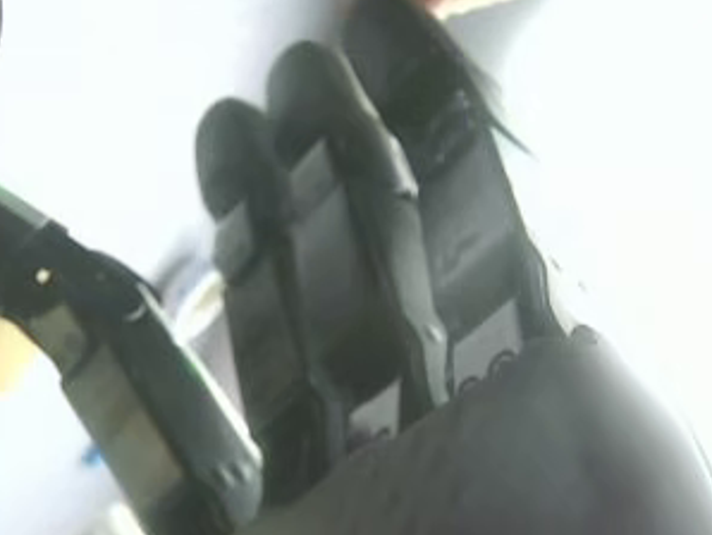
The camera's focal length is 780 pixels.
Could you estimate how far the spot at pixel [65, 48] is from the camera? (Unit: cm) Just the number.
21.6
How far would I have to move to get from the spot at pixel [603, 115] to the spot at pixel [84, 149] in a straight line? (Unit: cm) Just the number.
20.8
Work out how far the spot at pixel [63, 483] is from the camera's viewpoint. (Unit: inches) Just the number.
17.1
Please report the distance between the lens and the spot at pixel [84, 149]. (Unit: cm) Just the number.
25.1
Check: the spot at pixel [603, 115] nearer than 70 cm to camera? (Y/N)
Y
